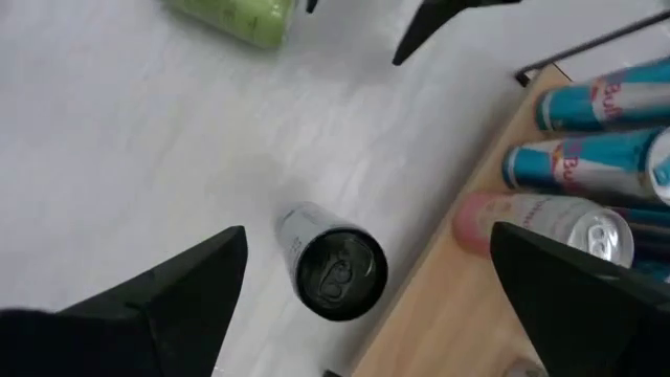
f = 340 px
Prompt: Which side of the green can located at (254, 20) do I put my fingers on to slide it farther from the gripper, left or right, in the camera view?
Response: Right.

Prompt: Which has less clearance from the photo's top edge, the white can located at (336, 260) or the green can located at (254, 20)?
Response: The green can.

Prompt: If the light wooden board located at (450, 333) were knocked straight sideways toward the farther of the photo's left and right edges, which edge would it head for, left or right?
Response: Left.

Prompt: If this image were a map with north pointing down, which of the white can located at (336, 260) or the green can located at (254, 20) would lie further north?
Response: The white can.

Prompt: Would it be wrong to say the part of the light wooden board located at (450, 333) is in the left half of the picture?
Response: Yes.

